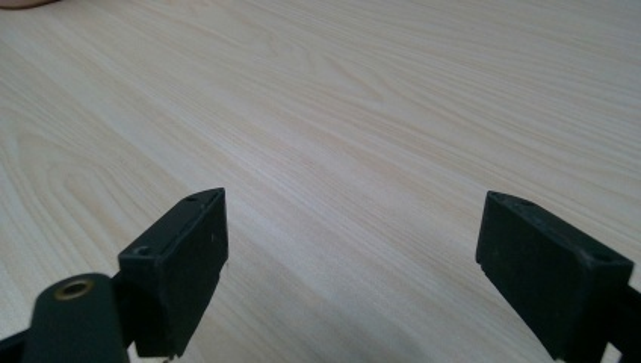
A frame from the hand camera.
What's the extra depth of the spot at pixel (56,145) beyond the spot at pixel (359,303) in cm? 5.4 centimetres
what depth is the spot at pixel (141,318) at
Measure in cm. 6.5 centimetres
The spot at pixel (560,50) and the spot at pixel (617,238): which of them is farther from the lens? The spot at pixel (560,50)
